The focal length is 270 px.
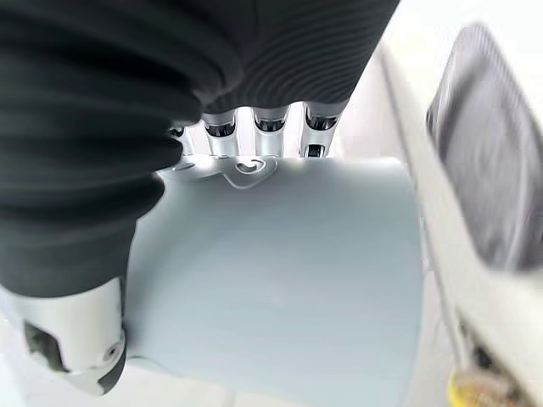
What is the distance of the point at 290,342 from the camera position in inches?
3.24

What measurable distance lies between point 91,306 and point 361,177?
89 mm

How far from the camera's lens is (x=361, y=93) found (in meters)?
0.624

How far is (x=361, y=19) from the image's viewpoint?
6.0 centimetres

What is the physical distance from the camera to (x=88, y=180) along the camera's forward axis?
50 millimetres

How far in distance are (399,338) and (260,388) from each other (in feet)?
0.153

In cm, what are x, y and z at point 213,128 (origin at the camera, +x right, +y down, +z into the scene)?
(-1.9, -4.1, 12.0)

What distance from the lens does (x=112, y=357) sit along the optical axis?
0.076 meters

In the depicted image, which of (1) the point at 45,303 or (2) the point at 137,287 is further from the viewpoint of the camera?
(2) the point at 137,287

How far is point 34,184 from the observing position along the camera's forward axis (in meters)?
0.047

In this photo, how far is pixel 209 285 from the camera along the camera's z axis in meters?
0.083

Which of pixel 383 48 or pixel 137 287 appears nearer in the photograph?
pixel 137 287

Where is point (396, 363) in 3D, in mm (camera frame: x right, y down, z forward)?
(42, 43, 80)

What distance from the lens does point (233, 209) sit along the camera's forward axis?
91 mm

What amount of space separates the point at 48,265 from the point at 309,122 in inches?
4.28

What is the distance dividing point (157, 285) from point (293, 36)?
77mm

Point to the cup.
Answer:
(288, 271)

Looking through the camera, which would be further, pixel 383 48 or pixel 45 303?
pixel 383 48
